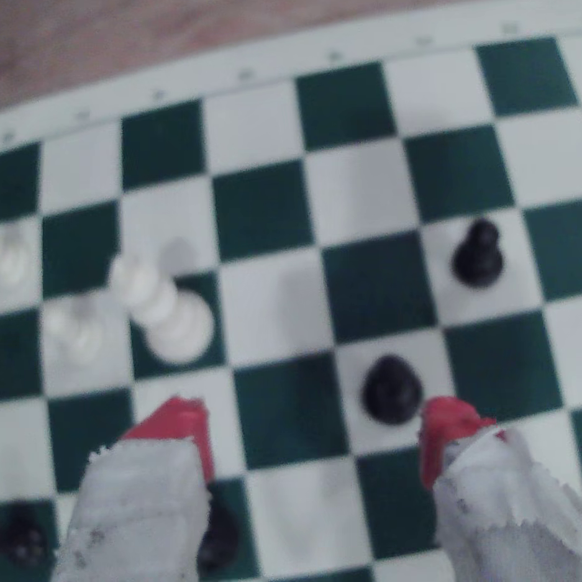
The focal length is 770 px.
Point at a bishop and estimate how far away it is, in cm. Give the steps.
Location: (391, 389)
Opposite edges: (377, 421), (407, 361)
Span in pixels = √((407 - 377)² + (421 - 361)²) = 67 px
Physical span ≈ 2.2 cm
Distance = focal length × physical span / span in pixels = 770 × 2.2 / 67 = 25.3 cm
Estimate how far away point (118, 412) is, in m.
0.261
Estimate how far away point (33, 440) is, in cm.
25.9
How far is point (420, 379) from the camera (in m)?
0.248
